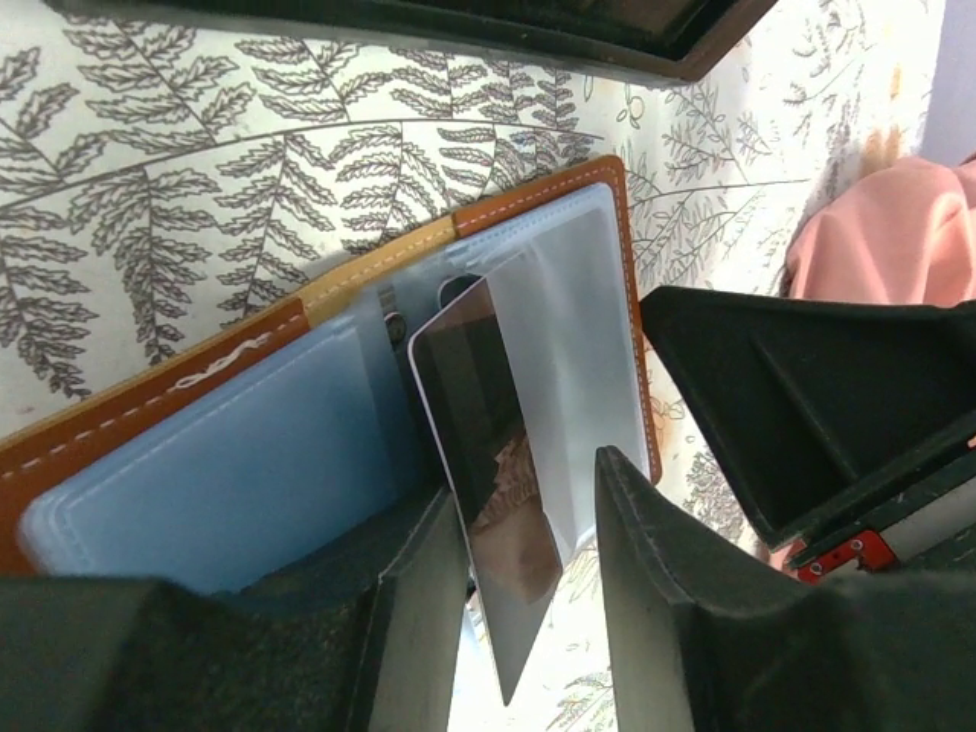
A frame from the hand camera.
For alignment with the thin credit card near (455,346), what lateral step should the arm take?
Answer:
Probably 1.6 cm left.
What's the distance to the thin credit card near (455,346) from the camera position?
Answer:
Depth: 12.9 cm.
